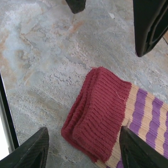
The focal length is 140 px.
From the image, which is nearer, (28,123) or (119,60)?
(28,123)

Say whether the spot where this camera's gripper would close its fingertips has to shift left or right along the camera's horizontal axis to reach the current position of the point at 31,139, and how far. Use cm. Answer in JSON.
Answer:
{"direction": "left", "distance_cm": 2.9}

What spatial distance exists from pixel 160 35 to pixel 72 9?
10.1 centimetres

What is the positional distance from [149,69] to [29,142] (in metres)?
0.17

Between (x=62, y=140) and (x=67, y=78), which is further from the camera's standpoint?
(x=67, y=78)

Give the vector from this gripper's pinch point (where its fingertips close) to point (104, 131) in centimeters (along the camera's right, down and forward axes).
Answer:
(1.7, 0.5, 2.2)

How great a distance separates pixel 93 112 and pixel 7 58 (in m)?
0.10

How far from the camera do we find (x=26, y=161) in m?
0.06

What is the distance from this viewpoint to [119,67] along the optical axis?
171 mm

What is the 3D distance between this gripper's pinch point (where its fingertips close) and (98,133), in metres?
0.02

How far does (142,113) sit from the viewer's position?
13.7 cm

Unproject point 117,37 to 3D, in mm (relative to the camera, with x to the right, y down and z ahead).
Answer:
(47, -66, 193)

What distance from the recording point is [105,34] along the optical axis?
7.37 inches

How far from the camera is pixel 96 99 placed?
12.0 centimetres

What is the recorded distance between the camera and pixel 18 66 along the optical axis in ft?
0.43

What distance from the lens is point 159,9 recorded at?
6.3 centimetres

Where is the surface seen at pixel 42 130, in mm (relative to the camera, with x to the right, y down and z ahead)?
(-25, 29, 84)

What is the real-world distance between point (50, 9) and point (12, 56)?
0.09m

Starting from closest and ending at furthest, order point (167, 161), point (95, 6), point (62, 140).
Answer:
point (167, 161), point (62, 140), point (95, 6)

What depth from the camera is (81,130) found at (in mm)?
105

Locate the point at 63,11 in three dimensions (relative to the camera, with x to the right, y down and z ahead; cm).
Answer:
(-2.7, -9.7, 18.0)

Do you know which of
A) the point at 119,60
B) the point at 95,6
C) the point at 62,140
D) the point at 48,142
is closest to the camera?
the point at 48,142

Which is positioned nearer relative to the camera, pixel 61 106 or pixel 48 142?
pixel 48 142

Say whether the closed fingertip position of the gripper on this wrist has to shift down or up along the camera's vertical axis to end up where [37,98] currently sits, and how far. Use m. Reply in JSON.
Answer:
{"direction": "up", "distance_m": 0.022}

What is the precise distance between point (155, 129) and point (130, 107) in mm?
34

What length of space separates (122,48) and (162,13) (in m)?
0.12

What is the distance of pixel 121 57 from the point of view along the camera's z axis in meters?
0.18
